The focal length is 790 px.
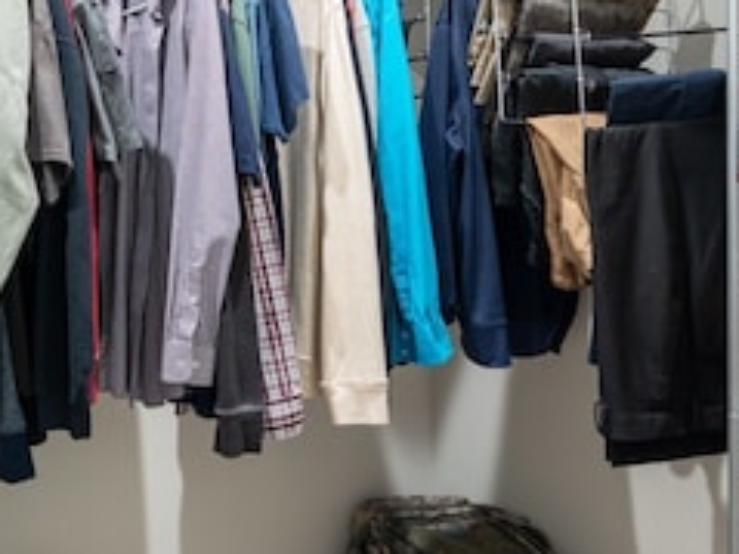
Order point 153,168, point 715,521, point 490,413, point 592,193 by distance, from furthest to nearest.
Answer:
point 490,413 > point 715,521 > point 592,193 > point 153,168

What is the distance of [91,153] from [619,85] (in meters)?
0.90

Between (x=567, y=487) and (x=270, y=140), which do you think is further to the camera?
(x=567, y=487)

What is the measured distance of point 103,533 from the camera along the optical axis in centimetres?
182

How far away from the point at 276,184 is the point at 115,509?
94 centimetres

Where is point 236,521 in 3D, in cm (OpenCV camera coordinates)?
(-35, 61, 206)

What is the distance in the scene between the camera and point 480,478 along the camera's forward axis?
2342 millimetres

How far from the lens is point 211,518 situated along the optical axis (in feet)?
6.59

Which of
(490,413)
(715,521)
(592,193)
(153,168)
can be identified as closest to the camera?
(153,168)

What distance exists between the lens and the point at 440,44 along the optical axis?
65.9 inches

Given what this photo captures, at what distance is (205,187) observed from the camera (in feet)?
3.99

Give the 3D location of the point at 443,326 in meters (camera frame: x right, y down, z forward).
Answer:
(0.11, 0.08, 1.58)

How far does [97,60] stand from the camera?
115 centimetres

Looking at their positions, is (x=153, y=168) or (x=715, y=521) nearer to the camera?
(x=153, y=168)

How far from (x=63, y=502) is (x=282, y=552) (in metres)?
0.64

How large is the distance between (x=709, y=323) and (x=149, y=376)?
939 millimetres

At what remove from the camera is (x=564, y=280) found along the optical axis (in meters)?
1.62

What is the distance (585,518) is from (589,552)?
8 centimetres

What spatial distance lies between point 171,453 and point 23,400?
0.79m

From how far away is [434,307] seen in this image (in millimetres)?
1550

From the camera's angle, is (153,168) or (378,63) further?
(378,63)

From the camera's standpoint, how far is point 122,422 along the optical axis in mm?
1821

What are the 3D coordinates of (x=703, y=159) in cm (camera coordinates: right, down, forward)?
(52, -21, 152)
